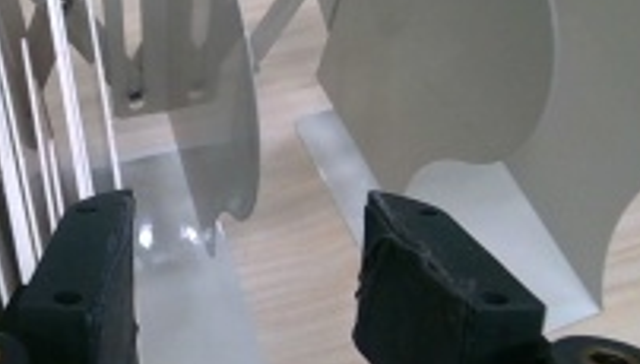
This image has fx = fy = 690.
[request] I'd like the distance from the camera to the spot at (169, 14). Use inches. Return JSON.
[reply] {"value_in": 9.8}
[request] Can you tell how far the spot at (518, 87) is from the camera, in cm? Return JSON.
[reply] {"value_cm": 21.2}
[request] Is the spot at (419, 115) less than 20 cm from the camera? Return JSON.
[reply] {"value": false}
